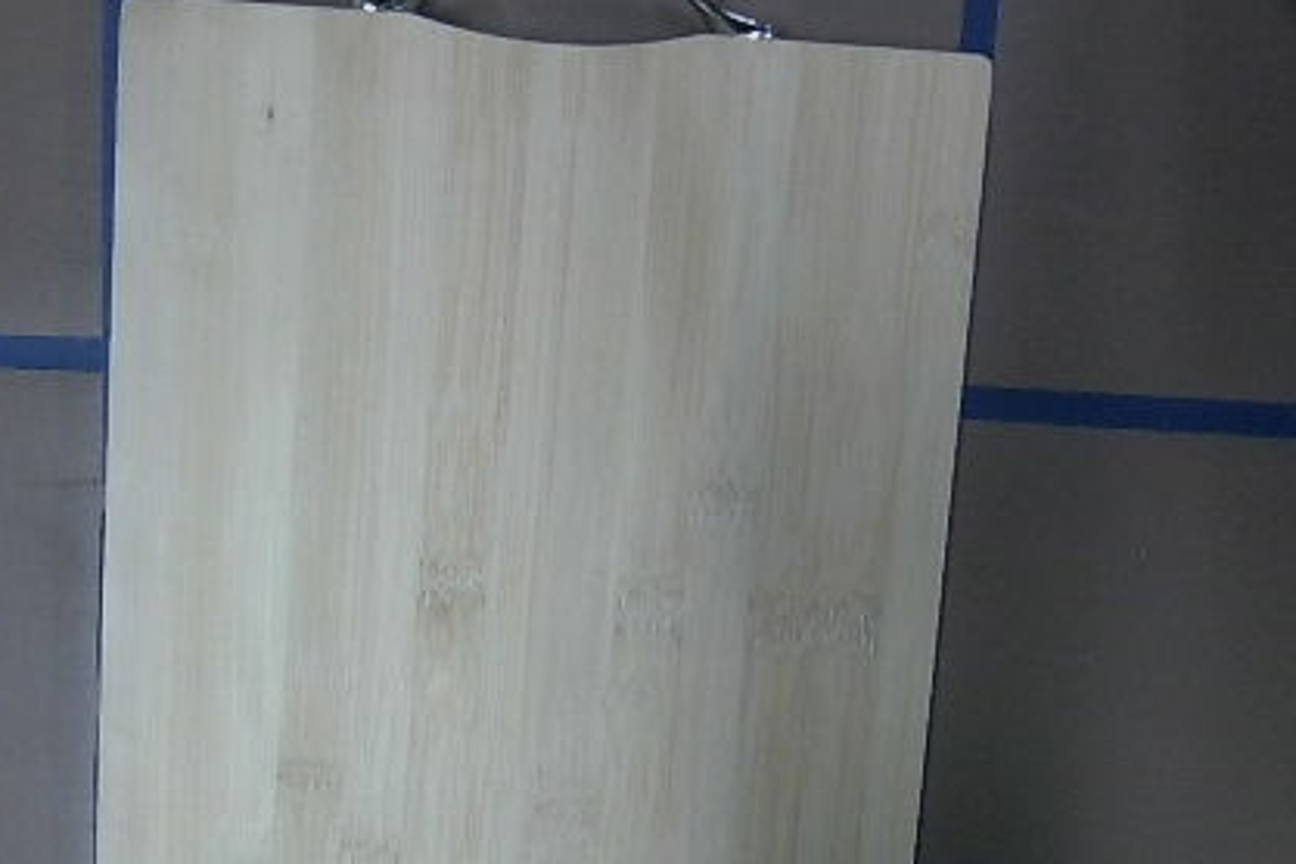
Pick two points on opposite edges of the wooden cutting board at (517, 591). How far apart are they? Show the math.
True size ≈ 24.2 cm
Edge pixels: (107, 562), (937, 621)
Size in the image = √((937 - 107)² + (621 - 562)²) = 832 px
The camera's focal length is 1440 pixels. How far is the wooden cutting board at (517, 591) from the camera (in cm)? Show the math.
Distance from the camera = focal length · true size / size in the image = 1440 · 24.2 / 832 = 41.9 cm
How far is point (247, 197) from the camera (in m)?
0.405
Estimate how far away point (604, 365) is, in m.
0.410
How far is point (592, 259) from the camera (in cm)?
40.6
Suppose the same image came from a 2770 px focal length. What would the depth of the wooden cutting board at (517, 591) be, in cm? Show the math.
Distance from the camera = focal length · true size / size in the image = 2770 · 24.2 / 832 = 80.6 cm
